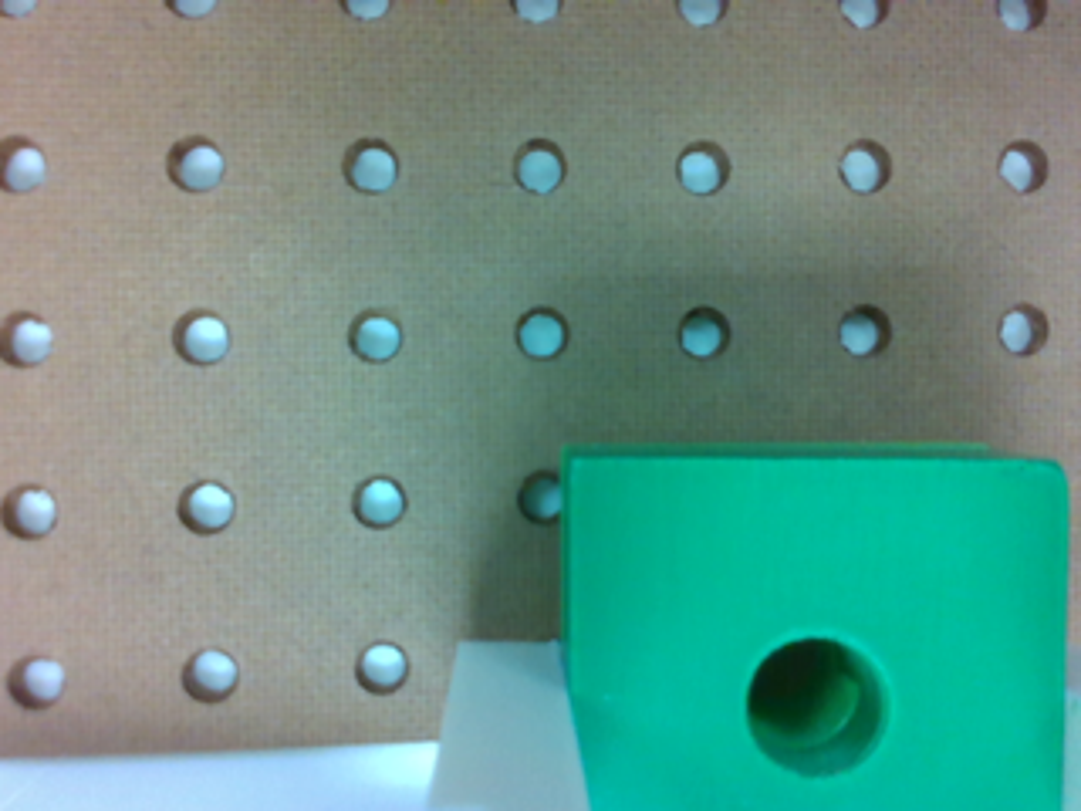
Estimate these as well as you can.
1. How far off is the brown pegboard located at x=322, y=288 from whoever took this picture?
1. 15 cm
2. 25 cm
1
